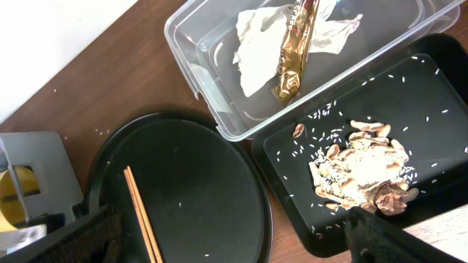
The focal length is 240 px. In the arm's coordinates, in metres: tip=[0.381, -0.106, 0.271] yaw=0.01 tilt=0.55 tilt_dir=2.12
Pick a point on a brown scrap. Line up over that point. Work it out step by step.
Brown scrap: pixel (300, 127)
Going straight down, the gripper lands at: (287, 160)
Gap right in the picture ≈ 0.017 m
Gap up in the picture ≈ 0.050 m
Picture right, in the arm's axes = (cos(yaw), sin(yaw)) = (cos(0.01), sin(0.01)) = (1.000, 0.010)
Picture up, in the arm's axes = (-sin(yaw), cos(yaw)) = (-0.010, 1.000)
Move = gap right × picture right + gap up × picture up = 0.017 × (1.000, 0.010) + 0.050 × (-0.010, 1.000) = (0.017, 0.050) m
New position = tip + move = (0.381, -0.106) + (0.017, 0.050) = (0.398, -0.056) m
Distance to move = √(0.017² + 0.050²) = 0.053 m
Lined up before moving (within 0.02 m)? 0.053 ≥ 0.02, so no
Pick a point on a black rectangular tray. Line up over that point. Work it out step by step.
Black rectangular tray: pixel (384, 98)
Going straight down, the gripper lands at: (287, 160)
Gap right in the picture ≈ 0.129 m
Gap up in the picture ≈ 0.089 m
Picture right, in the arm's axes = (cos(yaw), sin(yaw)) = (cos(0.01), sin(0.01)) = (1.000, 0.010)
Picture up, in the arm's axes = (-sin(yaw), cos(yaw)) = (-0.010, 1.000)
Move = gap right × picture right + gap up × picture up = 0.129 × (1.000, 0.010) + 0.089 × (-0.010, 1.000) = (0.128, 0.090) m
New position = tip + move = (0.381, -0.106) + (0.128, 0.090) = (0.509, -0.016) m
Distance to move = √(0.128² + 0.090²) = 0.156 m
Lined up before moving (within 0.02 m)? 0.156 ≥ 0.02, so no
